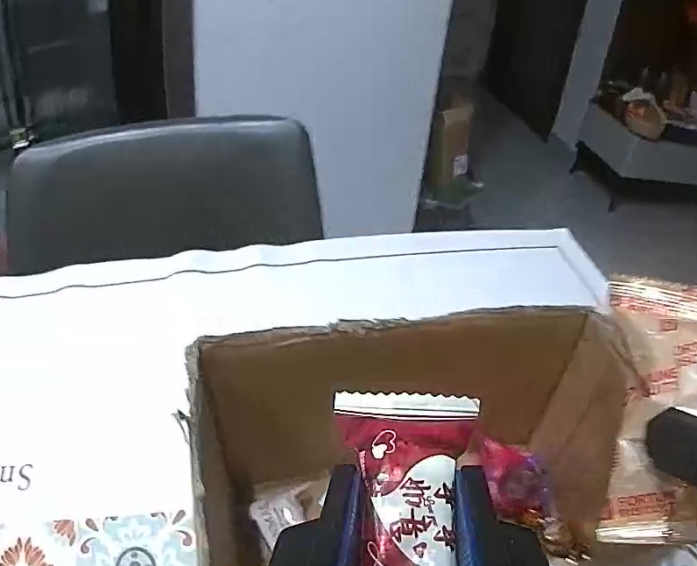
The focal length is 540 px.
1. camera to the red heart-print snack packet located at <411, 521> distance pls
A rough figure will do. Say it as you would aloud.
four inches
2. Which has the larger depth value, the spot at <150, 44> or the open cardboard box located at <387, 363>?
the spot at <150, 44>
3. How far is the spot at <402, 98> from me, looking through this camera? A rough figure will do. Say it as you would aloud.
fifty-two inches
4. Is it the spot at <147, 456> or the spot at <559, 141> that's farther from the camera?
the spot at <559, 141>
